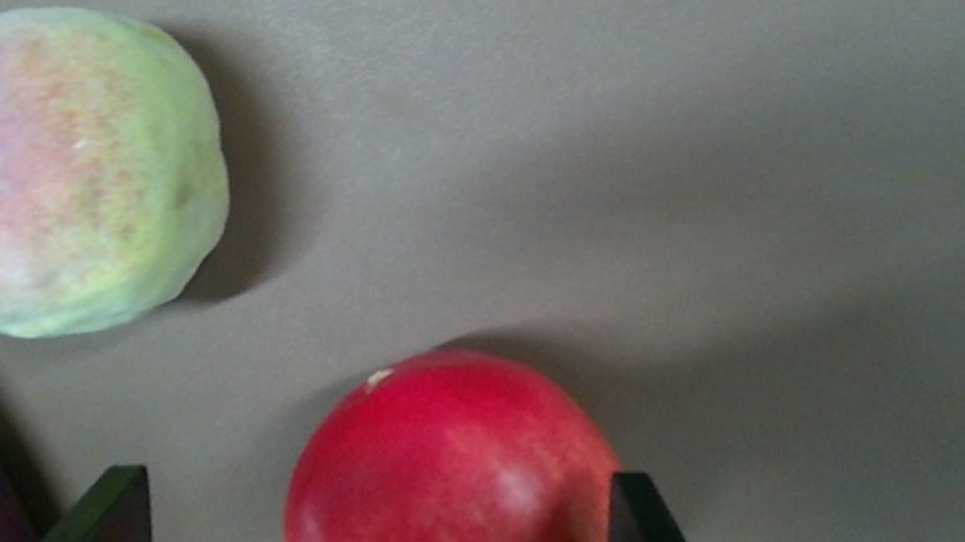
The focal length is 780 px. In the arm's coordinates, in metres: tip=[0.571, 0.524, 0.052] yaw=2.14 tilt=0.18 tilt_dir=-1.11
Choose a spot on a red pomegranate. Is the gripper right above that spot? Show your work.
Red pomegranate: at (452, 522)
Spot straight below the gripper: (386, 488)
Offset right in the picture ≈ 0.016 m
Offset up in the picture ≈ 0.001 m
Picture right, in the arm's axes = (cos(yaw), sin(yaw)) = (cos(2.14), sin(2.14)) = (-0.539, 0.842)
Picture up, in the arm's axes = (-sin(yaw), cos(yaw)) = (-0.842, -0.539)
Move = offset right × picture right + offset up × picture up = 0.016 × (-0.539, 0.842) + 0.001 × (-0.842, -0.539) = (-0.009, 0.013) m
New position = tip + move = (0.571, 0.524) + (-0.009, 0.013) = (0.562, 0.537) m
Distance to move = √((-0.009)² + 0.013²) = 0.016 m
Lined up (within 0.02 m)? 0.016 < 0.02, so yes
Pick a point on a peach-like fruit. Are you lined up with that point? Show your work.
Peach-like fruit: at (57, 172)
Spot straight below the gripper: (386, 488)
Offset right in the picture ≈ -0.065 m
Offset up in the picture ≈ 0.068 m
Picture right, in the arm's axes = (cos(yaw), sin(yaw)) = (cos(2.14), sin(2.14)) = (-0.539, 0.842)
Picture up, in the arm's axes = (-sin(yaw), cos(yaw)) = (-0.842, -0.539)
Move = offset right × picture right + offset up × picture up = -0.065 × (-0.539, 0.842) + 0.068 × (-0.842, -0.539) = (-0.022, -0.091) m
New position = tip + move = (0.571, 0.524) + (-0.022, -0.091) = (0.549, 0.433) m
Distance to move = √((-0.022)² + (-0.091)²) = 0.094 m
Lined up (within 0.02 m)? 0.094 ≥ 0.02, so no
